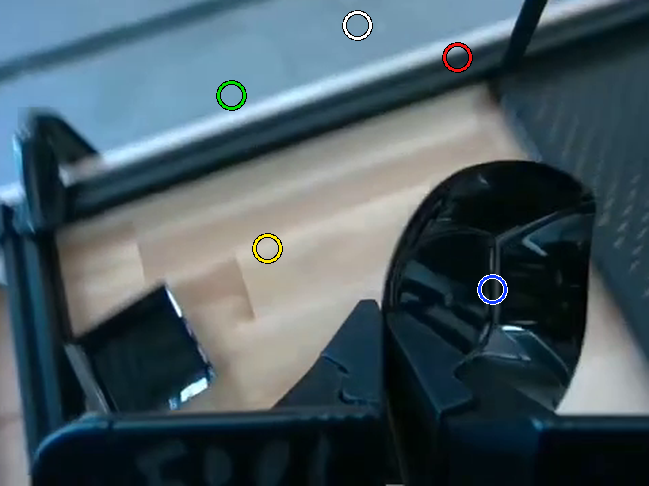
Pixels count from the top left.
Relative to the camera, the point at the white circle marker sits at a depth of one hundred thirty-four centimetres.
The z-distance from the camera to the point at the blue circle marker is twelve centimetres.
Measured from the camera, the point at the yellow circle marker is twenty-six centimetres away.
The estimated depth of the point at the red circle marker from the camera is twenty-seven centimetres.
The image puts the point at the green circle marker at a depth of one hundred thirty-one centimetres.
